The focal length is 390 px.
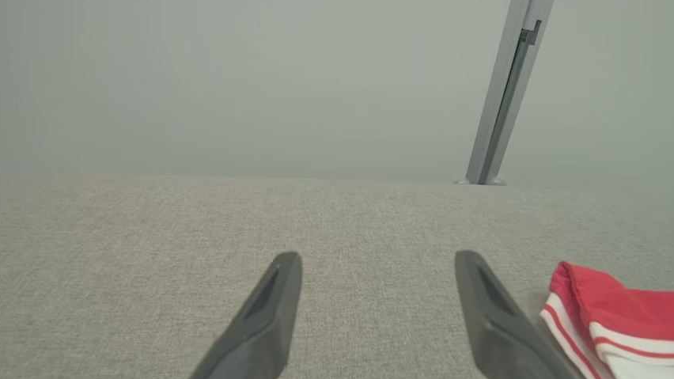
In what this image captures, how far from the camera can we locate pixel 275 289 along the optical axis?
0.09 metres

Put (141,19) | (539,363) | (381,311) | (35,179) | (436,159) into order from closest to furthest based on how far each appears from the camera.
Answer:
1. (539,363)
2. (381,311)
3. (35,179)
4. (141,19)
5. (436,159)

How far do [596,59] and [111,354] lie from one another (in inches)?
29.42

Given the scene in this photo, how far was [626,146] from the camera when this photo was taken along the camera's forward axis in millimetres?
679

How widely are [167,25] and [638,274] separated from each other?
0.63 m

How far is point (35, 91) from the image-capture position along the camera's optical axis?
2.048ft

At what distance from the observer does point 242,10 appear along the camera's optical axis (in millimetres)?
580

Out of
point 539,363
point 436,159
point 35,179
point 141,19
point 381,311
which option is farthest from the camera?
point 436,159

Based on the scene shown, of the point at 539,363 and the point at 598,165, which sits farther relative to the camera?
the point at 598,165

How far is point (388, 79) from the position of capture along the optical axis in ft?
2.04

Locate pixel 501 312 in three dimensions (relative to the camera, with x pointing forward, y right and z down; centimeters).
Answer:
(7.7, 3.5, 2.6)

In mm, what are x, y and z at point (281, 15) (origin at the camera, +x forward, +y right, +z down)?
(582, -75, -244)

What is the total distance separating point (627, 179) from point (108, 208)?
856 mm

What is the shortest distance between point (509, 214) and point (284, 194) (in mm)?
196

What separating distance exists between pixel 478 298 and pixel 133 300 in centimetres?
19.3

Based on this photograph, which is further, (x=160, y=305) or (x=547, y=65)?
(x=547, y=65)

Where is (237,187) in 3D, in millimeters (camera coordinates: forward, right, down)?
(362, -87, -1)

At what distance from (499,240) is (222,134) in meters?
0.51

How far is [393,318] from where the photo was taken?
0.20m

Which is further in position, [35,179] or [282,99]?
[282,99]

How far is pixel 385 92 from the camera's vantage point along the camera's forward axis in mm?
630

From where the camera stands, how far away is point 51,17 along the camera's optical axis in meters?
0.58

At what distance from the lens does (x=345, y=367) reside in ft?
0.57
